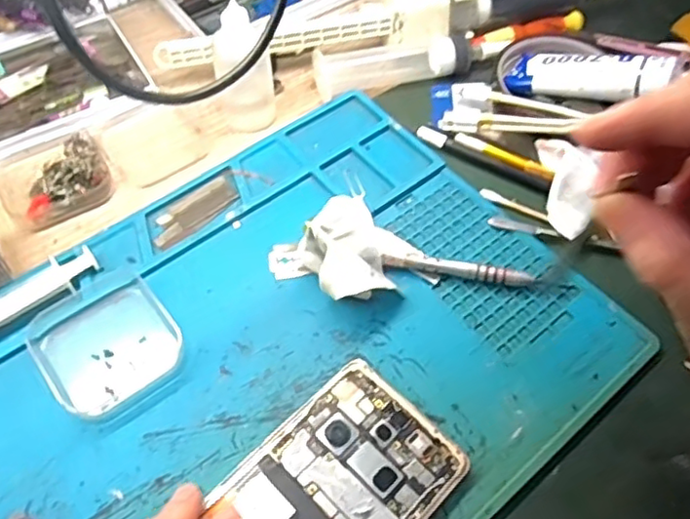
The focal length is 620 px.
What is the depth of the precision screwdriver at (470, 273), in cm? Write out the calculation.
Opposite edges: (381, 255), (558, 284)
Actual span across the view ≈ 9.8 cm
Span in the image = √((558 - 381)² + (284 - 255)²) = 179 px
Depth = focal length · actual span / span in the image = 620 · 9.8 / 179 = 33.9 cm
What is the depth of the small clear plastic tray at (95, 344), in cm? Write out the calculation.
Opposite edges: (46, 383), (167, 310)
Actual span across the view ≈ 7.2 cm
Span in the image = √((167 - 46)² + (383 - 310)²) = 141 px
Depth = focal length · actual span / span in the image = 620 · 7.2 / 141 = 31.7 cm
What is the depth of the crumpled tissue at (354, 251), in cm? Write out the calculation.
Opposite edges: (274, 278), (364, 192)
Actual span across the view ≈ 6.7 cm
Span in the image = √((364 - 274)² + (278 - 192)²) = 124 px
Depth = focal length · actual span / span in the image = 620 · 6.7 / 124 = 33.5 cm
